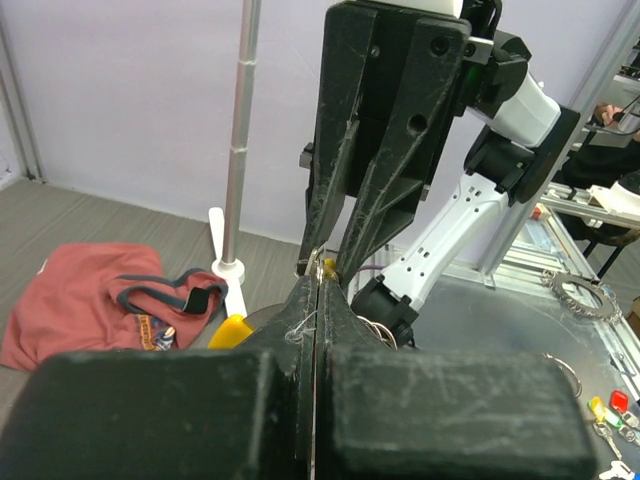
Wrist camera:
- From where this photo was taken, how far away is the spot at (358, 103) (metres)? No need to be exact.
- 0.18 metres.
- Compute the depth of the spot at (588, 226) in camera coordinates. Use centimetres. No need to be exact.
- 128 centimetres.
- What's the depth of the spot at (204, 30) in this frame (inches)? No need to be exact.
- 26 inches.
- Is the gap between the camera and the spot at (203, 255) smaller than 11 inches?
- No.
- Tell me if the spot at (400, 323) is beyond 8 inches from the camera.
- Yes.
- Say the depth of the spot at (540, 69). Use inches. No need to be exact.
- 25 inches.
